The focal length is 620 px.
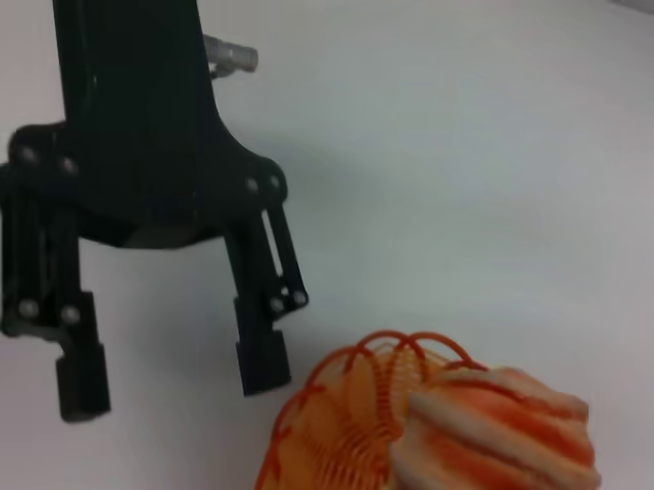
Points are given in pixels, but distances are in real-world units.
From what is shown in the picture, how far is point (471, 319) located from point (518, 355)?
0.107ft

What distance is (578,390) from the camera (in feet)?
1.15

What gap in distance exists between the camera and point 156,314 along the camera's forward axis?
31.8 centimetres

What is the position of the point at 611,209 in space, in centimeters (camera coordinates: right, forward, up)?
(19.7, 44.2, 2.6)

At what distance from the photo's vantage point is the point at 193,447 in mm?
286

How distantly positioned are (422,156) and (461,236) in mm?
68

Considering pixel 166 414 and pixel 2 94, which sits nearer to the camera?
pixel 166 414

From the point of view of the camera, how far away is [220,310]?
32.7cm

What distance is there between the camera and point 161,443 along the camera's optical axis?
283 mm

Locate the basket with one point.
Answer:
(341,408)

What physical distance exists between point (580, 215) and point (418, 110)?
13.6 cm

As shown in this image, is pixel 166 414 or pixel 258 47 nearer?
pixel 166 414

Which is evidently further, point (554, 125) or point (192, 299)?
point (554, 125)

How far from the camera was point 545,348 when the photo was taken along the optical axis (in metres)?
0.36

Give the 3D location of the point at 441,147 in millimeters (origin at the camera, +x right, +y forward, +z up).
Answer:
(76, 438, 70)

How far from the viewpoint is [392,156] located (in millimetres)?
422

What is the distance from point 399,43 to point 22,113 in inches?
11.02

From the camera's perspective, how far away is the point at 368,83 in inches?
18.10
